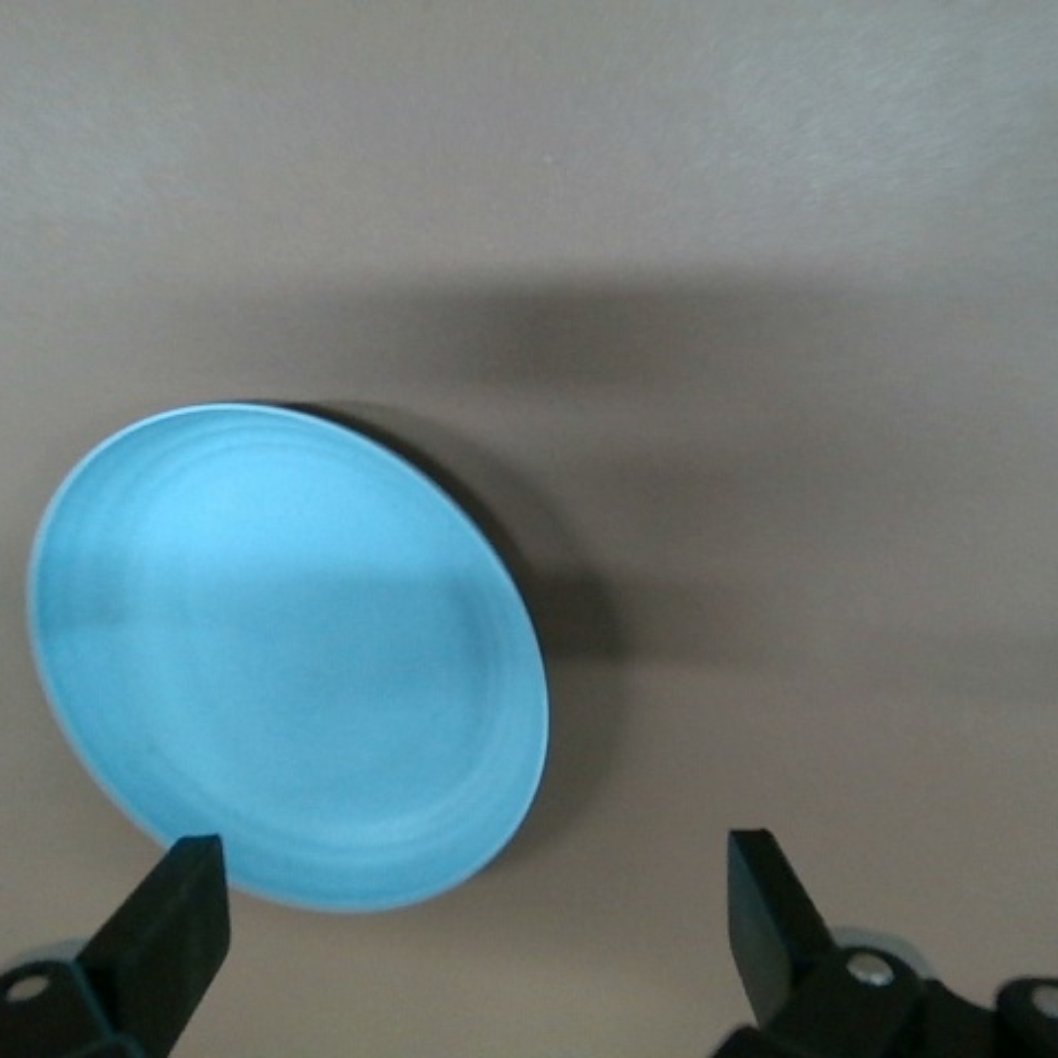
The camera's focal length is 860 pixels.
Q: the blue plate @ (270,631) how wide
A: 20.9 cm
